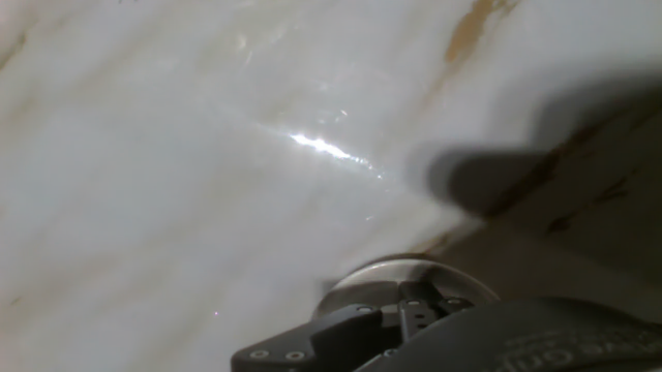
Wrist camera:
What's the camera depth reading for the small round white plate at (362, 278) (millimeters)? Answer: 220 millimeters.
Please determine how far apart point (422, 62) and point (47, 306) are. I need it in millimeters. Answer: That's roughly 223 millimeters.
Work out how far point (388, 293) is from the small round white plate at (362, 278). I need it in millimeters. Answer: About 15 millimeters apart.
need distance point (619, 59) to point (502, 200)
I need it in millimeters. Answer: Close to 79 millimeters.
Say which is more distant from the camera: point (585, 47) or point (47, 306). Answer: Point (47, 306), by depth.
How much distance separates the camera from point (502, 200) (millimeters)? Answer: 215 millimeters, roughly.
